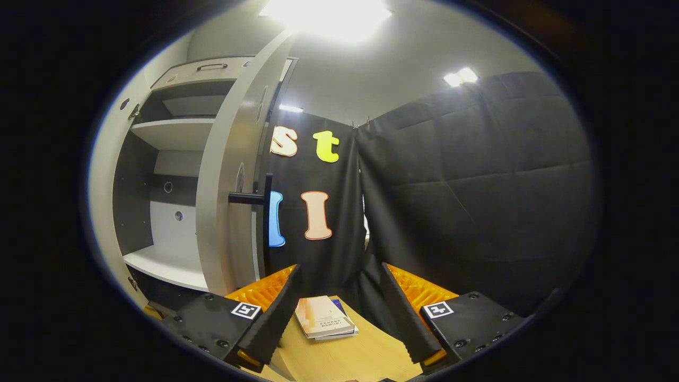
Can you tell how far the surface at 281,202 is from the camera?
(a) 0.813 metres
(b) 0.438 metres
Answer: a
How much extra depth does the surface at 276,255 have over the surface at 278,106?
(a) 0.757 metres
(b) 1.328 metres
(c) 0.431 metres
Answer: c
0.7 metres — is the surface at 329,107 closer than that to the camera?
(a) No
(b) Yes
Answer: a
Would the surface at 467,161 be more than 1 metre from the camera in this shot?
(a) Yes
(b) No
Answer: b
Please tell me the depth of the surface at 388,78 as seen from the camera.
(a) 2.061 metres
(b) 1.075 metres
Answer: b
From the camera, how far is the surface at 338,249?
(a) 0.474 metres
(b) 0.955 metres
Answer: b
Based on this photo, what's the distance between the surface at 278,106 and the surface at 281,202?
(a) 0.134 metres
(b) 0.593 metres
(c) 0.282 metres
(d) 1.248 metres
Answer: b
